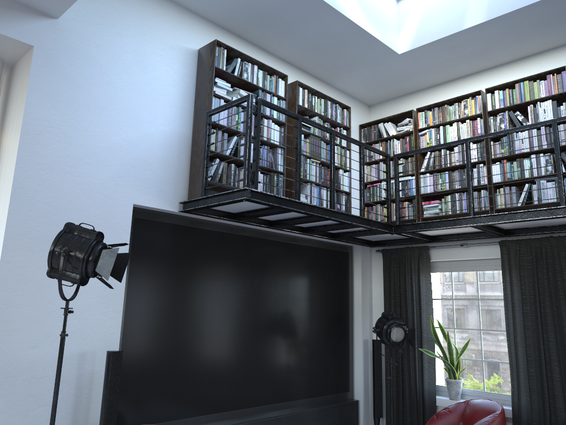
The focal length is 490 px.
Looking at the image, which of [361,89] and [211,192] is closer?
[211,192]

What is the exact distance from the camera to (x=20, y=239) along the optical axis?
3577 millimetres

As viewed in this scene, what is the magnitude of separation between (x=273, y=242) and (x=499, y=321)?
2733mm

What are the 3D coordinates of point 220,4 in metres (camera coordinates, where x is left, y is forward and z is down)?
(0.62, 4.92, -1.89)

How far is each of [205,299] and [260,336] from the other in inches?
33.1

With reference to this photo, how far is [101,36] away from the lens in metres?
4.29

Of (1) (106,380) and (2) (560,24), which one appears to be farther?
(2) (560,24)

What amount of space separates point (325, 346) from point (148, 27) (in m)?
4.11

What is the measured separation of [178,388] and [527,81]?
485 cm

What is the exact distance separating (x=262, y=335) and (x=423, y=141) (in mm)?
3111

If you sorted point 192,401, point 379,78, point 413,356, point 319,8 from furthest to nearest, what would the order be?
point 379,78
point 413,356
point 319,8
point 192,401

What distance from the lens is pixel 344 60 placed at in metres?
5.97

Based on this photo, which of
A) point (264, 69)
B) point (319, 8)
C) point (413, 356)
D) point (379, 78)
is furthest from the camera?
point (379, 78)

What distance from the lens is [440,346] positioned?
5.69 meters

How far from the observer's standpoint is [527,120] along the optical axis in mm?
5519

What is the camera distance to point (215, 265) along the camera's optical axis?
4.97m

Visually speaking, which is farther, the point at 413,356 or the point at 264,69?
the point at 413,356

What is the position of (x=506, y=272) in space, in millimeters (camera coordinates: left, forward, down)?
(-2458, 5398, 877)

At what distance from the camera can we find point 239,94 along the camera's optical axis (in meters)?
5.00

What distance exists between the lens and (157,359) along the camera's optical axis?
436 cm

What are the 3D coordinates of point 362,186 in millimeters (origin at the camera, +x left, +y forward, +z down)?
(-843, 5205, -70)

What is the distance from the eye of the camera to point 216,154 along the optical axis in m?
4.71

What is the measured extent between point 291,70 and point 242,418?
13.1ft
